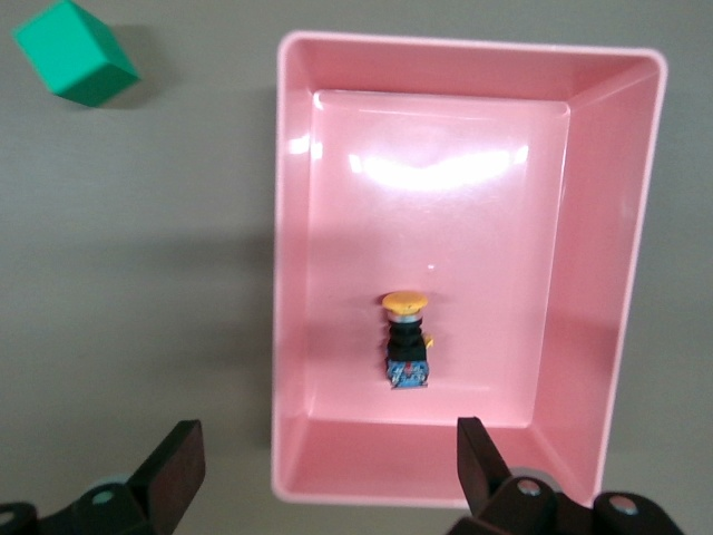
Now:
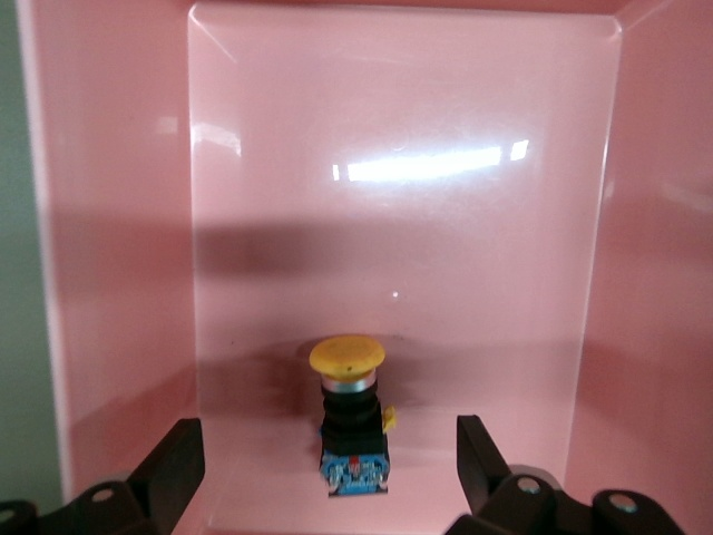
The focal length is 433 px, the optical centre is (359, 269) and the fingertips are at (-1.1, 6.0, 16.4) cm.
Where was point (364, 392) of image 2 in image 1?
[415, 323]
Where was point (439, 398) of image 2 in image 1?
[458, 333]
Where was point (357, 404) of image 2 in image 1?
[410, 329]
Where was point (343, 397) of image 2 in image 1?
[402, 325]
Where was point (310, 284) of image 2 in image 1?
[380, 259]
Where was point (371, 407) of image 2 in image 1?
[419, 332]
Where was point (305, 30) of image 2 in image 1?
[382, 107]
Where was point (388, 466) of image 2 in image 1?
[428, 370]
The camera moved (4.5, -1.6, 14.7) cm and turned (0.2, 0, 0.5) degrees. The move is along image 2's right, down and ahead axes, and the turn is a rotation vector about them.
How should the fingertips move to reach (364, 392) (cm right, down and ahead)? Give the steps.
Match in image 1: (415, 323)
Lens distortion: small
Corrected for the turn = (415, 323) rotated by (-0.2, 0, -0.5) degrees = (416, 324)
Parallax in y = 324 - 392 = -68 px
Pixels from centre = 324 - 269 = 55 px
Depth = (focal length * move down - pixels from centre * move ahead) / parallax = (433 * (-1.6) - 55 * 14.7) / (-68) = (-692.8 - 808.5) / (-68) = -1501.3 / (-68) = 22.1 cm
Right of the camera = (x - centre x) * depth / focal length = (364 - 359) * 22.1 / 433 = 0.3 cm
Down from the camera = (y - centre y) * depth / focal length = (392 - 269) * 22.1 / 433 = 6.3 cm
From the fingertips = (right, down, depth) - fingertips = (0.3, 6.3, 22.1) - (-1.1, 6.0, 16.4) = (1.4, 0.3, 5.7) cm
Would closing now pinch that exact spot? no
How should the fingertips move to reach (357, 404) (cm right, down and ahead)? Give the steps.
Match in image 1: (410, 329)
Lens distortion: small
Corrected for the turn = (410, 329) rotated by (-0.2, 0, -0.5) degrees = (411, 330)
Parallax in y = 330 - 404 = -74 px
Pixels from centre = 330 - 269 = 61 px
Depth = (focal length * move down - pixels from centre * move ahead) / parallax = (433 * (-1.6) - 61 * 14.7) / (-74) = (-692.8 - 896.7) / (-74) = -1589.5 / (-74) = 21.5 cm
Right of the camera = (x - centre x) * depth / focal length = (357 - 359) * 21.5 / 433 = -0.1 cm
Down from the camera = (y - centre y) * depth / focal length = (404 - 269) * 21.5 / 433 = 6.7 cm
From the fingertips = (right, down, depth) - fingertips = (-0.1, 6.7, 21.5) - (-1.1, 6.0, 16.4) = (1.0, 0.7, 5.1) cm
Would closing now pinch that exact spot? no
